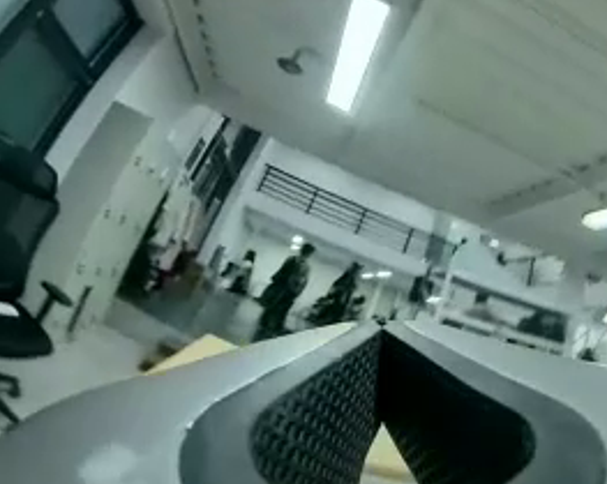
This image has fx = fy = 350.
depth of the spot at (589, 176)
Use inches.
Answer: About 85.9 inches
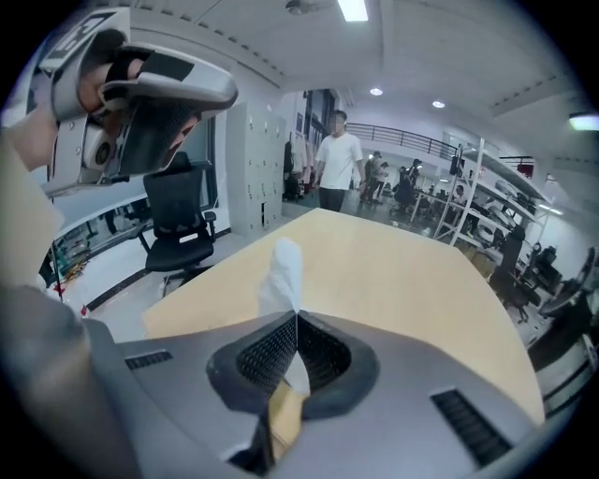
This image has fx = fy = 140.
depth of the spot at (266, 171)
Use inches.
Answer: About 74.6 inches
